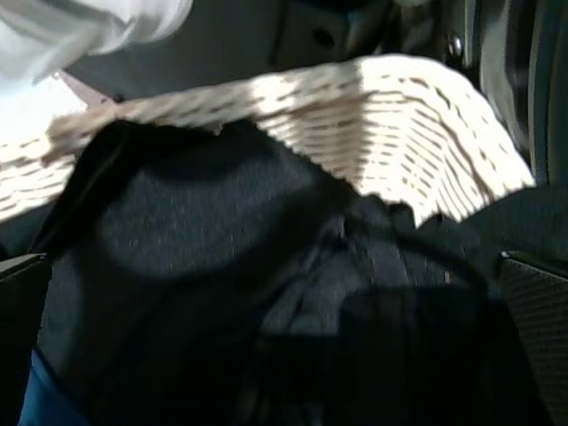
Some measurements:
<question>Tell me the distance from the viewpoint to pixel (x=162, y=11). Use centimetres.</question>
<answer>20.0</answer>
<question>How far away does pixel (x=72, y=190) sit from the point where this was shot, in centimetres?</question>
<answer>17.0</answer>
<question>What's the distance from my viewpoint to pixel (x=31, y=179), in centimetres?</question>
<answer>18.1</answer>
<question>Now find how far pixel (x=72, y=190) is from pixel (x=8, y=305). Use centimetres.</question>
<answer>9.5</answer>
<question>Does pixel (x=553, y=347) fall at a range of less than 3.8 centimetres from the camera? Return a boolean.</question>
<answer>false</answer>
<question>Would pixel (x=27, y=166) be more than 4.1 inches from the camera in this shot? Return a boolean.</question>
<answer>true</answer>
